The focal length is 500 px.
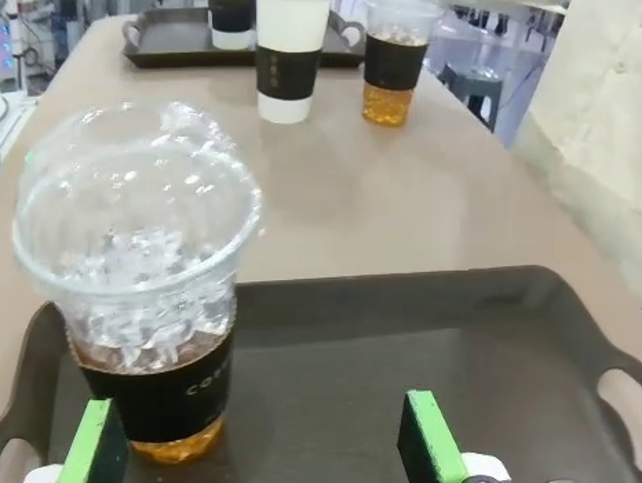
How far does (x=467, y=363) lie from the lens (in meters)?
0.320

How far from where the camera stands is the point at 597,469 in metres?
0.258

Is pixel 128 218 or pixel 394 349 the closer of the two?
pixel 128 218

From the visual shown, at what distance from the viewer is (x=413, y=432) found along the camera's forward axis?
0.112m

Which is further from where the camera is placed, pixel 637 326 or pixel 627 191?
pixel 627 191

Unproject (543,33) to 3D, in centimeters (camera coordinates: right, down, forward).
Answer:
(256.4, -239.7, 502.4)

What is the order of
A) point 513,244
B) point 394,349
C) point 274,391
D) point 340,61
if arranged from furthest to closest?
point 340,61, point 513,244, point 394,349, point 274,391

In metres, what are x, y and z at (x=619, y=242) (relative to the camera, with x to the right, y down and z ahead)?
(0.332, -0.001, 0.487)

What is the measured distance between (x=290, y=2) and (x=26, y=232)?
0.417 m

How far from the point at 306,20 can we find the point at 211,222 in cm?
40.3

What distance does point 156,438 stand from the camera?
20.9 centimetres

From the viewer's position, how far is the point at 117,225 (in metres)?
0.145

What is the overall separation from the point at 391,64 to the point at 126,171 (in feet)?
1.503

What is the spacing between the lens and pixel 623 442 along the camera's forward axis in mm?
270

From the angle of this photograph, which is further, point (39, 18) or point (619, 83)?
point (39, 18)

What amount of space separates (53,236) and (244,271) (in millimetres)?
235

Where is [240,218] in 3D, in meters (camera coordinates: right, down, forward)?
(-0.027, -0.008, 0.163)

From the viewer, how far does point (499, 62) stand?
3970 millimetres

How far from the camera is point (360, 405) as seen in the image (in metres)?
0.288

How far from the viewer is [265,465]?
9.87 inches

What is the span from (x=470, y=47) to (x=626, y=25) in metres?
4.202

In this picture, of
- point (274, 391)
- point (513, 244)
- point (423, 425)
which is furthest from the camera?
point (513, 244)

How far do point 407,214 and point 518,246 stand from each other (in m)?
0.109
